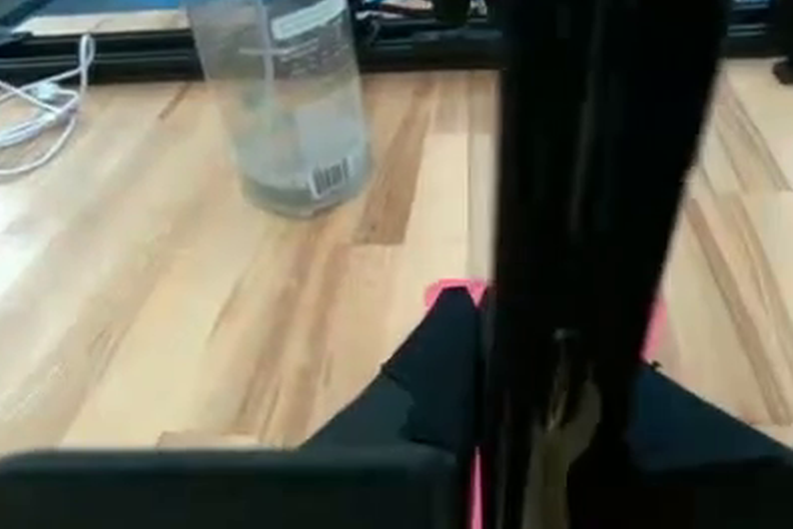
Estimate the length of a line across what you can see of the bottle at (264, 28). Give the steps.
True size ≈ 8.2 cm
Endpoints: (197, 43), (348, 10)
Size in the image = √((348 - 197)² + (43 - 10)²) = 155 px
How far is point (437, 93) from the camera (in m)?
0.502
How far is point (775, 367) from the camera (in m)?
0.273
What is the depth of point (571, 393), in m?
0.061
